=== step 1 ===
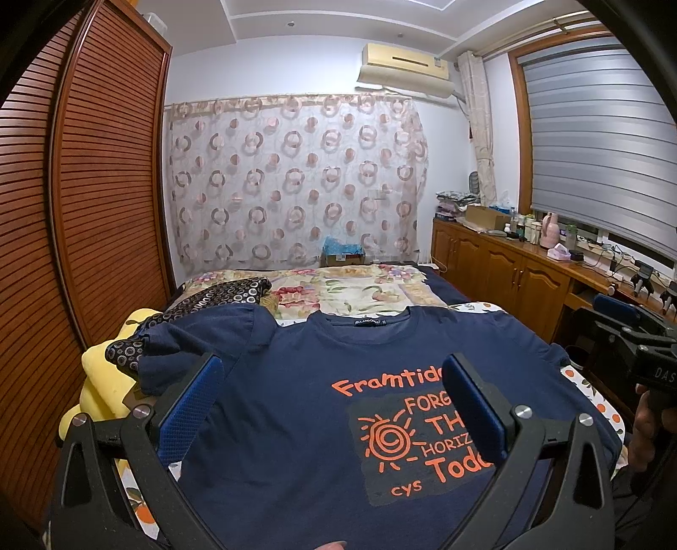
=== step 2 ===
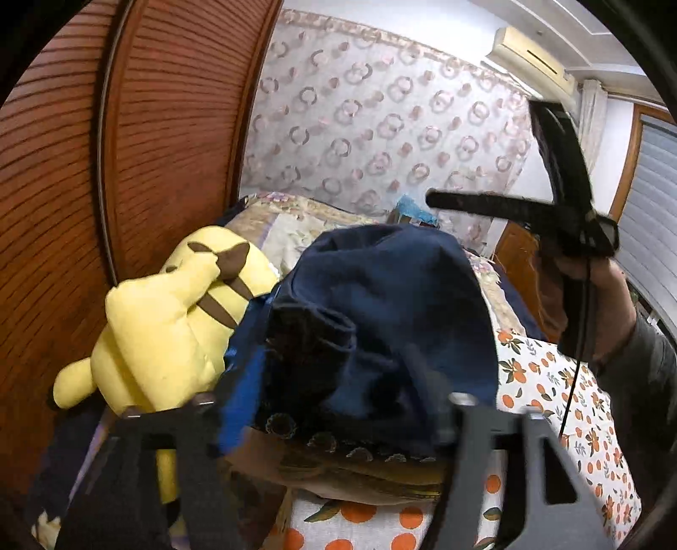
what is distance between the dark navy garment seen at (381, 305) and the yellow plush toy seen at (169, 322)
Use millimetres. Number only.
237
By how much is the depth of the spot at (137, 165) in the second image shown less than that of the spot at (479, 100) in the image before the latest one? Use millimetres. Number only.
1137
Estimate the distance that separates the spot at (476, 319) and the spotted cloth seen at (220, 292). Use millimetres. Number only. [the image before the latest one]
502
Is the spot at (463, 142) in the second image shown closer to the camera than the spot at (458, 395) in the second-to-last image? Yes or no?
no
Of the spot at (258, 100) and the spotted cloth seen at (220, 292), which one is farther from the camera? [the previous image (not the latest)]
spot at (258, 100)
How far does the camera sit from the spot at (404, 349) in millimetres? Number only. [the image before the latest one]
395
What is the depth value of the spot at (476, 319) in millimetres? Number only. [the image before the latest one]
476
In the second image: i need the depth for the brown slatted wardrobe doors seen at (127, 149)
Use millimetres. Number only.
358
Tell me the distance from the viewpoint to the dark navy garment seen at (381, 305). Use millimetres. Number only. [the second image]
148
